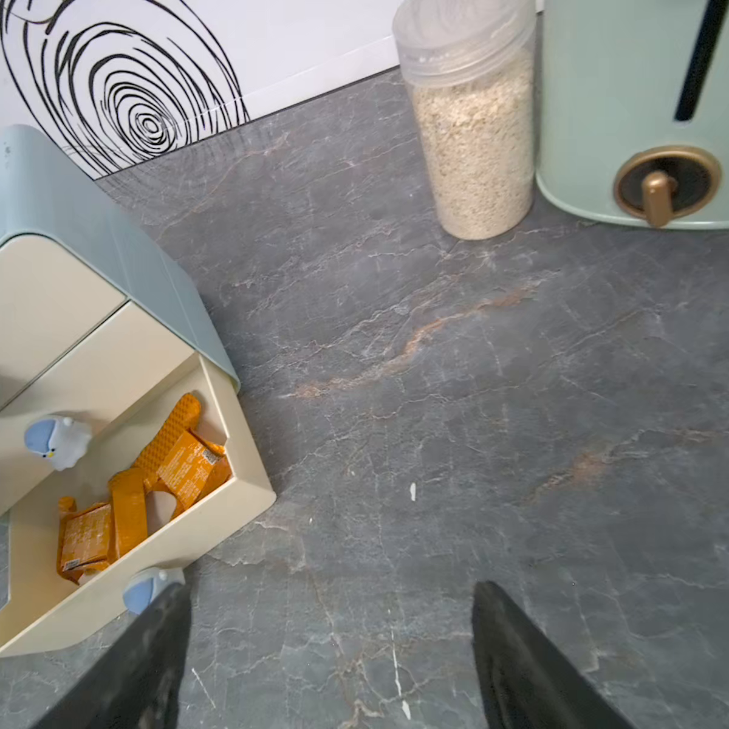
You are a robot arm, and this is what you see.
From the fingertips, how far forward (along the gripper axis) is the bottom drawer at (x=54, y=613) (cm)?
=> 7.9cm.
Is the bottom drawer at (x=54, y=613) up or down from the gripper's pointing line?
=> Down.
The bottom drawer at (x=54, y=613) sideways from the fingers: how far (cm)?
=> 15.3cm to the left.
